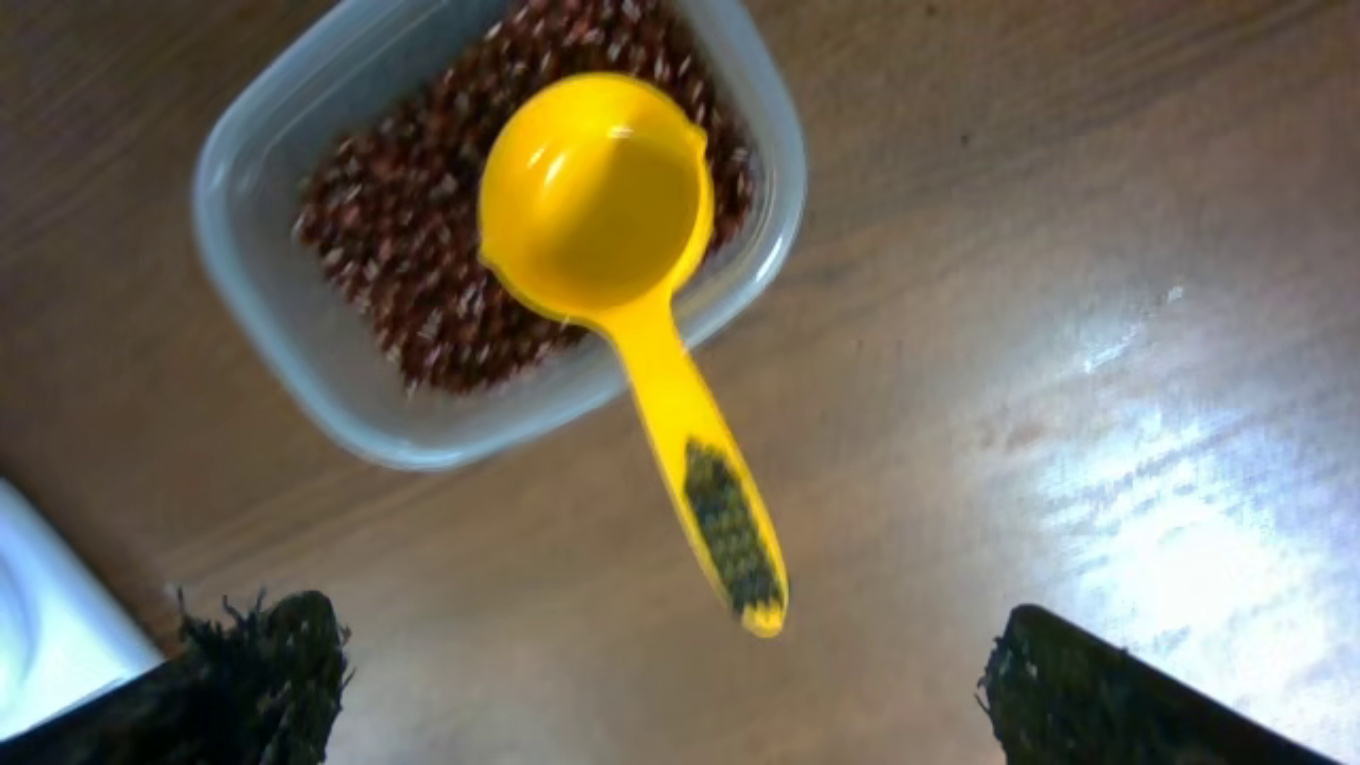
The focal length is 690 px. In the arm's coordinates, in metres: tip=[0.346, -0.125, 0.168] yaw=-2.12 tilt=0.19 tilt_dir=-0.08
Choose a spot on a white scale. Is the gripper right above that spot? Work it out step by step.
White scale: at (77, 649)
Spot straight below the gripper: (705, 427)
Offset right in the picture ≈ -0.281 m
Offset up in the picture ≈ -0.138 m
Picture right, in the arm's axes = (cos(yaw), sin(yaw)) = (cos(-2.12), sin(-2.12)) = (-0.522, -0.853)
Picture up, in the arm's axes = (-sin(yaw), cos(yaw)) = (0.853, -0.522)
Move = offset right × picture right + offset up × picture up = -0.281 × (-0.522, -0.853) + (-0.138) × (0.853, -0.522) = (0.029, 0.312) m
New position = tip + move = (0.346, -0.125) + (0.029, 0.312) = (0.375, 0.187) m
Length of the move = √(0.029² + 0.312²) = 0.313 m
Lined up (within 0.02 m)? 0.313 ≥ 0.02, so no
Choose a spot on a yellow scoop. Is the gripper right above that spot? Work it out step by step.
Yellow scoop: at (598, 183)
Spot straight below the gripper: (705, 427)
Offset right in the picture ≈ -0.033 m
Offset up in the picture ≈ 0.061 m
Picture right, in the arm's axes = (cos(yaw), sin(yaw)) = (cos(-2.12), sin(-2.12)) = (-0.522, -0.853)
Picture up, in the arm's axes = (-sin(yaw), cos(yaw)) = (0.853, -0.522)
Move = offset right × picture right + offset up × picture up = -0.033 × (-0.522, -0.853) + 0.061 × (0.853, -0.522) = (0.069, -0.004) m
New position = tip + move = (0.346, -0.125) + (0.069, -0.004) = (0.415, -0.129) m
Length of the move = √(0.069² + (-0.004)²) = 0.069 m
Lined up (within 0.02 m)? 0.069 ≥ 0.02, so no
